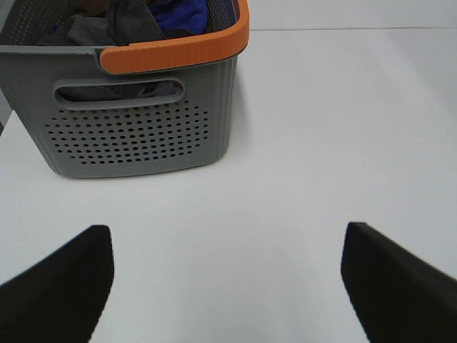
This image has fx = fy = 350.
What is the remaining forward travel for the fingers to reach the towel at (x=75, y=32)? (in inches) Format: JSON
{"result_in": 15.6}
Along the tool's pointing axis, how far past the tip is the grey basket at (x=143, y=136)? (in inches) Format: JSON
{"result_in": 10.8}
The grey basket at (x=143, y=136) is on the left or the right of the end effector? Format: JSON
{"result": "left"}
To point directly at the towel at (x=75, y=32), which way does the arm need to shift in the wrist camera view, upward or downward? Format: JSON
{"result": "up"}
